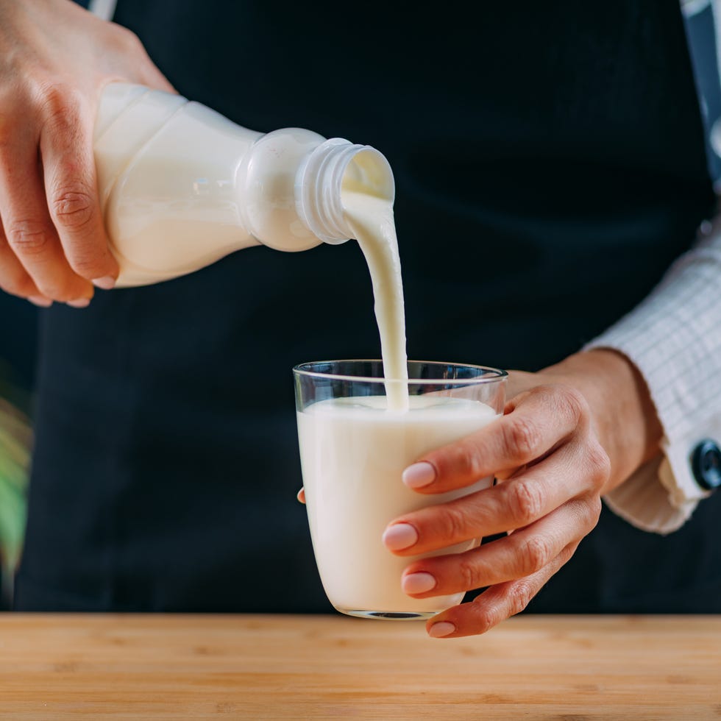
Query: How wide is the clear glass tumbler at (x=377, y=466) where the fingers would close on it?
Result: My estimate is 7.0cm.
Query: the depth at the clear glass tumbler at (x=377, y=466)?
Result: The depth is 53.2cm.
